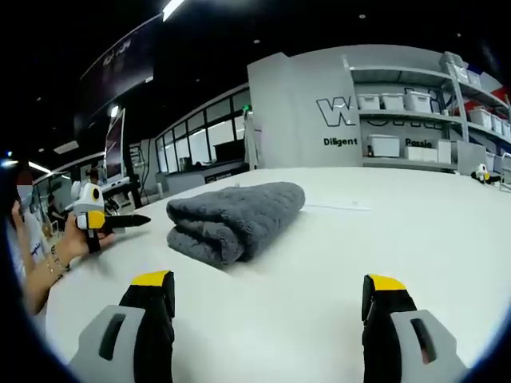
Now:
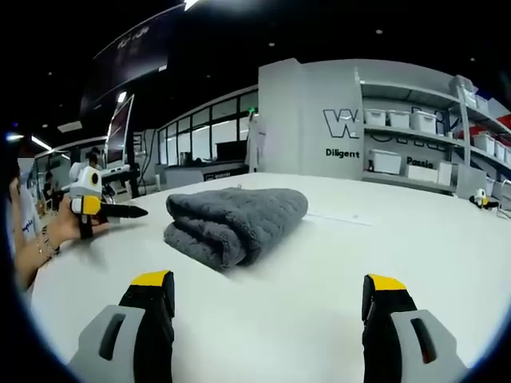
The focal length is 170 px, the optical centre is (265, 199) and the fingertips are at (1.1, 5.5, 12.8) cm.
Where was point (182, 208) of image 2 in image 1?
[181, 212]
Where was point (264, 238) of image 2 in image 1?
[260, 233]
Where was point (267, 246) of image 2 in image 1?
[265, 239]
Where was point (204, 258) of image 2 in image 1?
[205, 257]
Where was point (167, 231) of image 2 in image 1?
[169, 236]
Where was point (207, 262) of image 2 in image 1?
[210, 261]
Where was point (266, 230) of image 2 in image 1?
[261, 224]
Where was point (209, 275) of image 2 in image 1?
[211, 273]
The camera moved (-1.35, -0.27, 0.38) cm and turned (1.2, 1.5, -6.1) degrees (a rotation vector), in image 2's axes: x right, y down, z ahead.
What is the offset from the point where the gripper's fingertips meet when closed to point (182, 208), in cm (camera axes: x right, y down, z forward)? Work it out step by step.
In image 1: (181, 212)
Lens distortion: small
Corrected for the turn = (181, 212) rotated by (-1.2, -1.5, 6.1) degrees = (174, 206)
Shift in x = 174 - 182 = -8 px, too small to triangulate
Estimated depth ≈ 23.4 cm
Right of the camera ≈ -12.6 cm
Down from the camera ≈ 1.4 cm
From the fingertips = (right, down, depth) - fingertips = (-12.6, 1.4, 23.4) - (1.1, 5.5, 12.8) = (-13.7, -4.1, 10.6) cm
Between the fingers? no
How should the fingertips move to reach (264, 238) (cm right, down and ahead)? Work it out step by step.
In image 1: (260, 233)
Lens distortion: small
Corrected for the turn = (260, 233) rotated by (-1.2, -1.5, 6.1) degrees = (252, 236)
Shift in x = 252 - 264 = -12 px
Pixels from centre = 252 - 265 = -13 px
Depth = (focal length × move right - pixels from centre × move ahead) / shift = (170 × (-1.35) - (-13) × 0.38) / (-12) = (-229.5 - (-4.94)) / (-12) = -224.56 / (-12) = 18.7 cm
Right of the camera ≈ -0.1 cm
Down from the camera ≈ 4.5 cm
From the fingertips = (right, down, depth) - fingertips = (-0.1, 4.5, 18.7) - (1.1, 5.5, 12.8) = (-1.2, -1.0, 5.9) cm
Between the fingers? no
